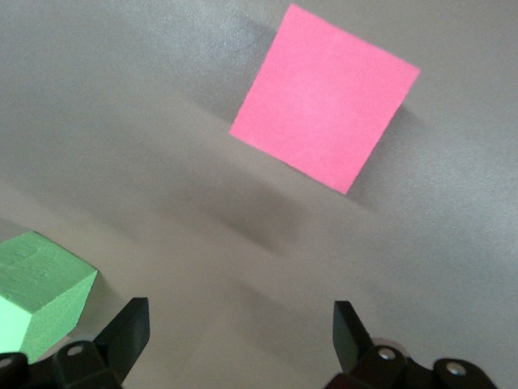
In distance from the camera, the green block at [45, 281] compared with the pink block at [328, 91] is farther.
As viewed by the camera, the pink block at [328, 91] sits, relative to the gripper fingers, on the right.
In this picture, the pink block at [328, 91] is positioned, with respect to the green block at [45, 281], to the right.
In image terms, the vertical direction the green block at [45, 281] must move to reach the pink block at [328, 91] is up.
